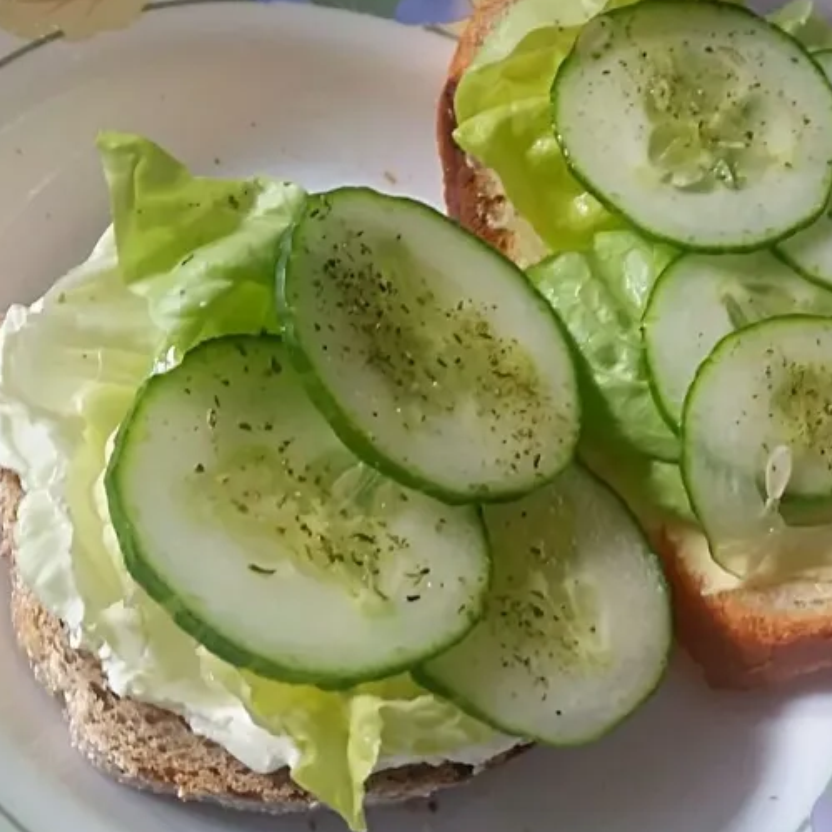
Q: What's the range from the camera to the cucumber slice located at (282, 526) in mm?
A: 287
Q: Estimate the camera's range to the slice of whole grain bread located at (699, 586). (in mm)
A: 321
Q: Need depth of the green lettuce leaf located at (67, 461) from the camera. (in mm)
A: 297
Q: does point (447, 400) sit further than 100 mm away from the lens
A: Yep
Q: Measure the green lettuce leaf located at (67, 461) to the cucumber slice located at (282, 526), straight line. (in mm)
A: 34
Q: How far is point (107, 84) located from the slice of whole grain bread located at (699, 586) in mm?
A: 123
